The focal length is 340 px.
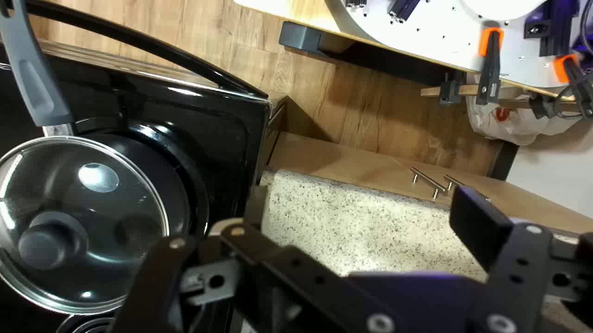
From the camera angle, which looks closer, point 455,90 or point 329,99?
point 455,90

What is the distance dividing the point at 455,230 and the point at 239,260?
10.7cm

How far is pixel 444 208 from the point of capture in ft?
1.690

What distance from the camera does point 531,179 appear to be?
112.7 centimetres

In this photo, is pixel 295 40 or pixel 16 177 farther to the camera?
pixel 295 40

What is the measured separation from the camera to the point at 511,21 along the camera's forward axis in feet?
1.593

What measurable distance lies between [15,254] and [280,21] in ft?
3.501

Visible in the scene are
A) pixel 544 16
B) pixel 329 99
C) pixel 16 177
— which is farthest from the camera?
pixel 329 99

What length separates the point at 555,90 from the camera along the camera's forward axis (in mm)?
525

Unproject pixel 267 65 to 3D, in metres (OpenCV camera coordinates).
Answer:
(-0.116, -0.370, 1.240)

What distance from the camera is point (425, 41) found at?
0.493 meters

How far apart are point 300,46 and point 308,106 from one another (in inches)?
8.55

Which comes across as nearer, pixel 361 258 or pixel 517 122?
pixel 361 258

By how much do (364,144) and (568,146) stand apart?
2.050 feet

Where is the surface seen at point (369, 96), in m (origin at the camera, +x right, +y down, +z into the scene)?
(0.261, -0.261, 1.261)

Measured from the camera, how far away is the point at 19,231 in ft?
1.175

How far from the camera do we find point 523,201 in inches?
36.86

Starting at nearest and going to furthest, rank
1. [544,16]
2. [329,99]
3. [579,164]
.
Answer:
[544,16], [579,164], [329,99]

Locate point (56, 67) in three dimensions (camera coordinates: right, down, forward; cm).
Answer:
(-28.2, -11.6, 39.6)

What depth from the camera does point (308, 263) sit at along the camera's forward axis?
9.2 centimetres

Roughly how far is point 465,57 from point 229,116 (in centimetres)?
35.4

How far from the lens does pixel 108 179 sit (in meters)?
0.371

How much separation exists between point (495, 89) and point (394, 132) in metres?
0.820
